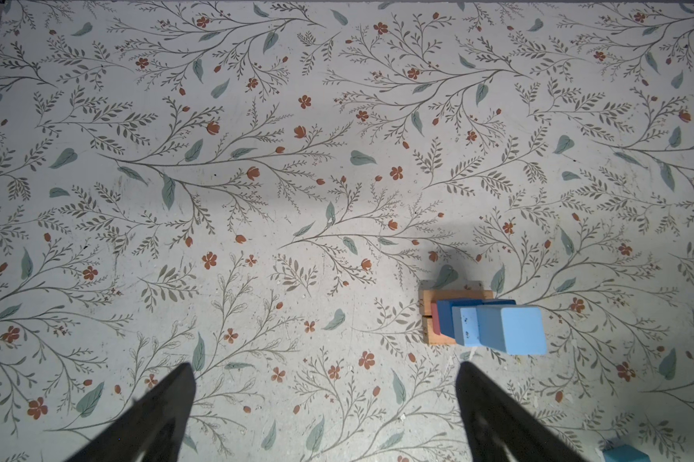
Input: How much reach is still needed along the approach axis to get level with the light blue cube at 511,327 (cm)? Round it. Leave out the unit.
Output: 8
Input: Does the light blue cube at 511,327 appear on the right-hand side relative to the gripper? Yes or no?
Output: yes
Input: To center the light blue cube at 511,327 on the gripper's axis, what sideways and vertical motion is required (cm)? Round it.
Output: 13 right / 6 down
